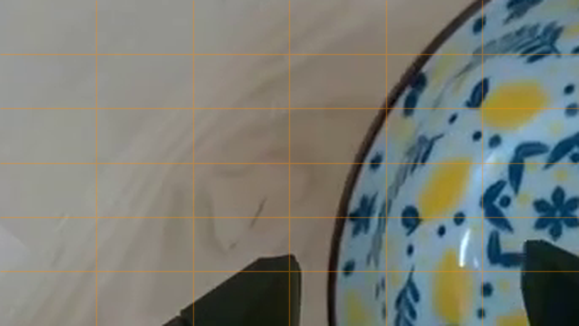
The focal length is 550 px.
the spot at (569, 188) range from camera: 13.8 cm
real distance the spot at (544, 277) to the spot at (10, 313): 13.7 cm
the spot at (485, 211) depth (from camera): 13.9 cm
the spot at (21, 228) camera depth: 15.2 cm
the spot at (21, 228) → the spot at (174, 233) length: 3.9 cm
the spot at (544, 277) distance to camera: 9.0 cm
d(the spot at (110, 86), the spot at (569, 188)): 12.3 cm
